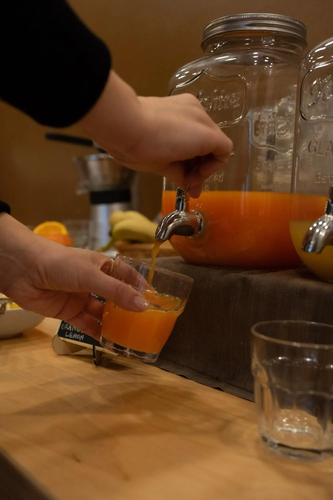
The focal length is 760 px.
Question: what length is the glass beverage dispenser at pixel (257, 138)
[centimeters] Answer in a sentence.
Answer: Lengthwise, the glass beverage dispenser at pixel (257, 138) comes in at around 29.2 centimetres.

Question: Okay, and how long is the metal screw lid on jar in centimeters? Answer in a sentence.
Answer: Lengthwise, the metal screw lid on jar comes in at around 11.3 centimetres.

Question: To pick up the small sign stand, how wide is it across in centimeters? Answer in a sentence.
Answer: The width across the small sign stand works out to 8.0 centimetres.

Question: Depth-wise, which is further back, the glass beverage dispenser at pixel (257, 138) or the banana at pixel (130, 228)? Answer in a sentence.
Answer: Looking at the glass beverage dispenser at pixel (257, 138) and the banana at pixel (130, 228), the one further back is the banana.

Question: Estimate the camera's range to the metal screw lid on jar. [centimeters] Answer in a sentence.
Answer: Along the camera's viewing axis, the metal screw lid on jar is 86.5 centimetres out.

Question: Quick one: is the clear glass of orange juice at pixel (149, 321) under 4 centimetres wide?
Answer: no

